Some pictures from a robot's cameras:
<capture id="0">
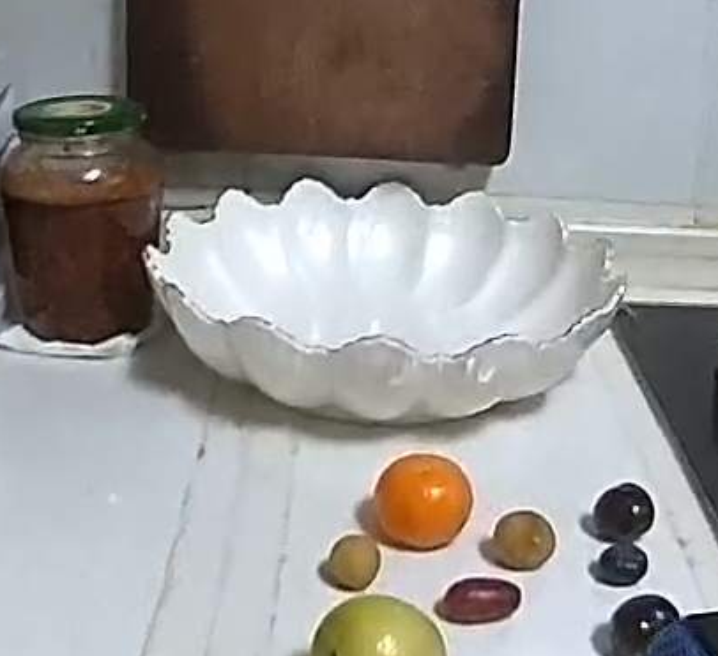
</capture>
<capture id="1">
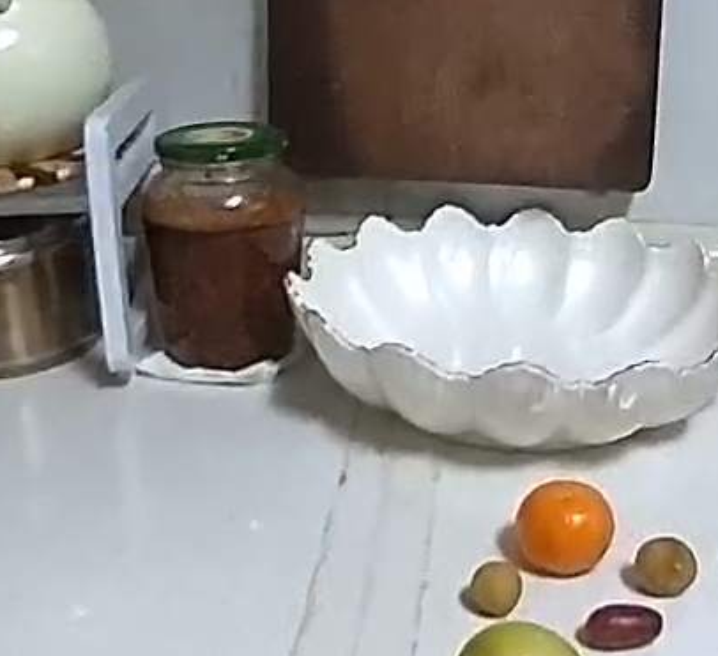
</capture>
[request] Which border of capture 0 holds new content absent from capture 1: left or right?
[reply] right
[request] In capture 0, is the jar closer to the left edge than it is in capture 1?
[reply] yes
